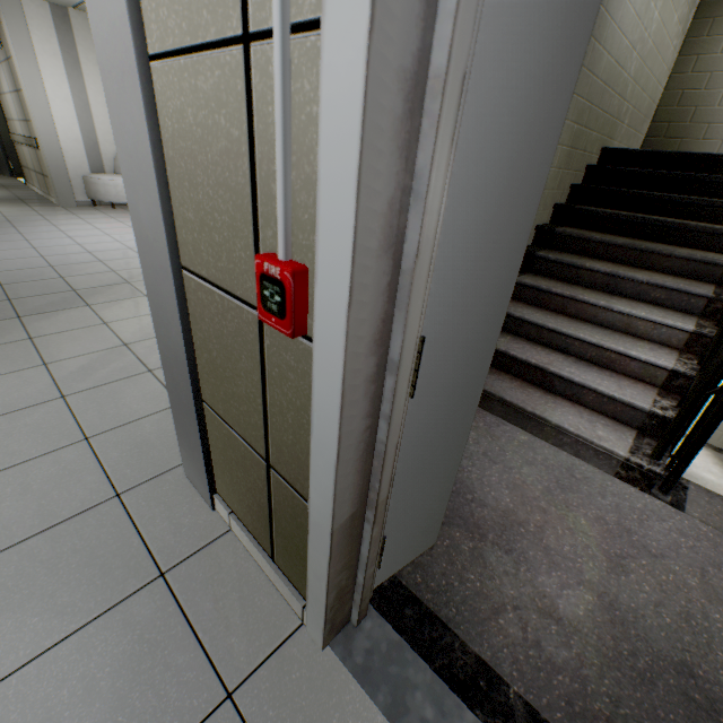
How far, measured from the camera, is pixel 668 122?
460 cm

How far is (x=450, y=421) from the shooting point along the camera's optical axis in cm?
115

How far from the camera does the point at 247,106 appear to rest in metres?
0.67

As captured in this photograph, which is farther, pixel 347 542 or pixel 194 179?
pixel 347 542

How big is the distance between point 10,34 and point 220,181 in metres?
9.31

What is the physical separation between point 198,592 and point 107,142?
31.5ft

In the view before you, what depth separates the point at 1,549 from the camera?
1.41 meters

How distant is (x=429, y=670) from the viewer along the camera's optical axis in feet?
3.92

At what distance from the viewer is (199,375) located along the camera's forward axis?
4.27ft

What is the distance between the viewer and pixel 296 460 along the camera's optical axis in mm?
975

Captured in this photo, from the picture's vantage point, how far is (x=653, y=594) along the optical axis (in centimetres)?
148

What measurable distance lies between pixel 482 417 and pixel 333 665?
167 cm

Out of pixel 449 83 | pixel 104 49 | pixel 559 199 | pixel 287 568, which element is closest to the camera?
pixel 449 83

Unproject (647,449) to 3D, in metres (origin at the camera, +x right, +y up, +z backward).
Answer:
(1.60, -0.49, -2.02)

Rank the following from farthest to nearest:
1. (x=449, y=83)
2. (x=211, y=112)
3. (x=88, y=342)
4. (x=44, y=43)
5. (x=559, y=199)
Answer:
(x=44, y=43), (x=559, y=199), (x=88, y=342), (x=211, y=112), (x=449, y=83)

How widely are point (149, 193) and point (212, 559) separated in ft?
4.39

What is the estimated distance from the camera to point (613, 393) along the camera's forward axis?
2174mm

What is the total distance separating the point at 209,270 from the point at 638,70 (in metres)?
4.91

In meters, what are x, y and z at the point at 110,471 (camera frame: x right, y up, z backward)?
(-1.24, -0.54, -1.78)

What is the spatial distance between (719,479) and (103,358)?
698 centimetres

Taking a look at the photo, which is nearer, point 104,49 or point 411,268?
point 411,268

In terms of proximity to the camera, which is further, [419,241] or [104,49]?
[104,49]

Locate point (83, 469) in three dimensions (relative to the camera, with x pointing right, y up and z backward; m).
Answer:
(-1.37, -0.53, -1.77)
